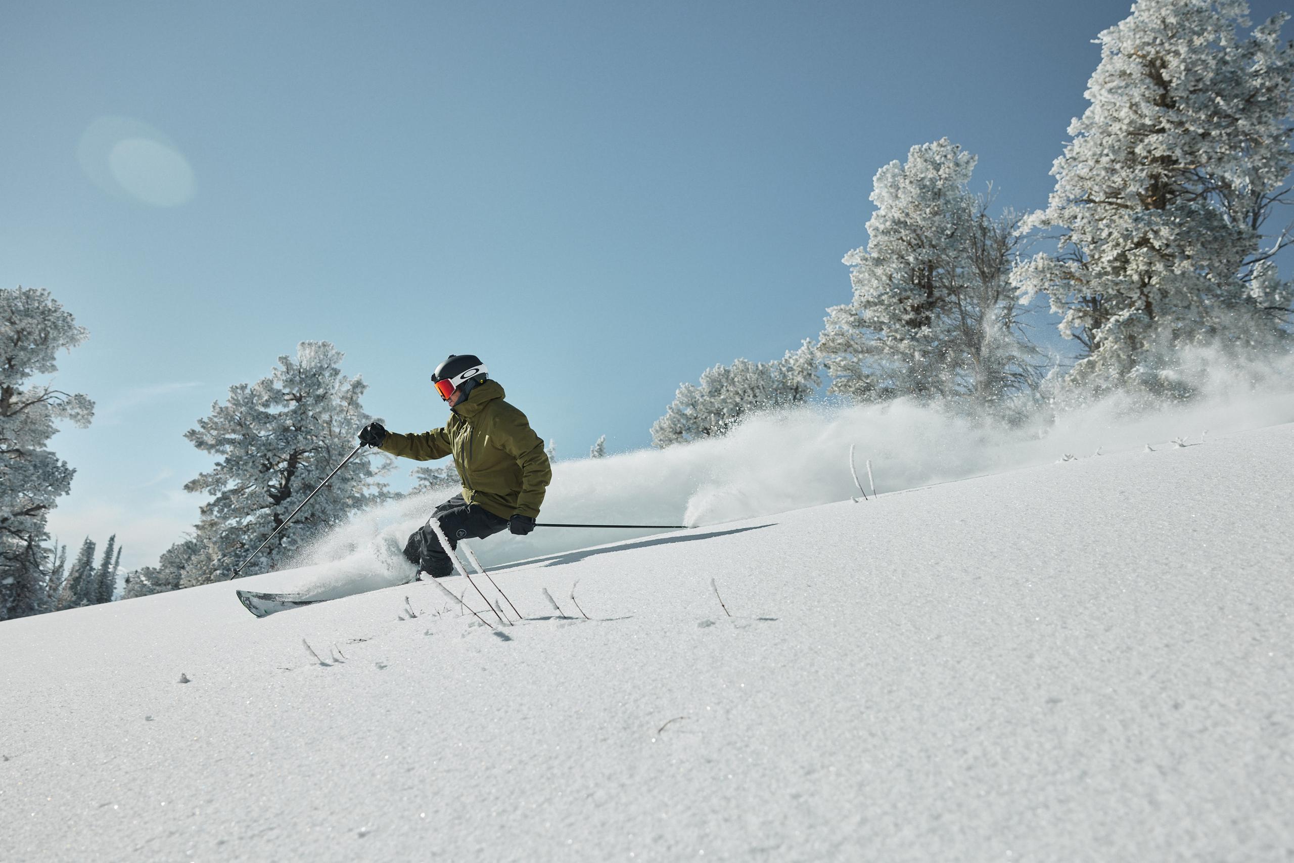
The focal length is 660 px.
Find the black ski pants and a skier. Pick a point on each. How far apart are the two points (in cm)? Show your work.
Black ski pants: pixel (454, 531), depth ≈ 319.6 cm
Skier: pixel (479, 462), depth ≈ 330.4 cm
Offset in the image plane ≈ 33.8 cm
Depth offset = 330.4 - 319.6 = 10.8 cm
Distance = √(offset in the image plane² + depth offset²) = √(33.8² + 10.8²) = 35.5 cm
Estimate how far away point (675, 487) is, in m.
4.857
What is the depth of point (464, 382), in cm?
330.7
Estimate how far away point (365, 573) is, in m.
3.099
